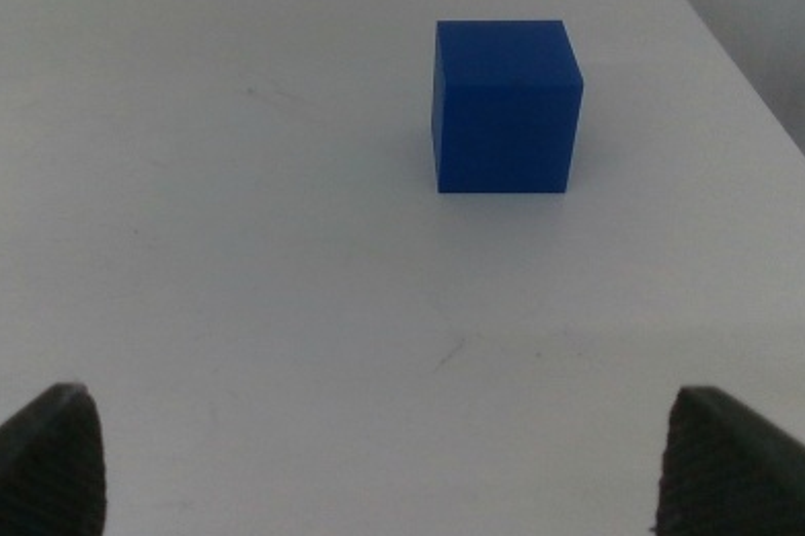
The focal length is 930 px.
Across, is the blue cube @ [508, 79] bigger than 3.8 centimetres?
Yes
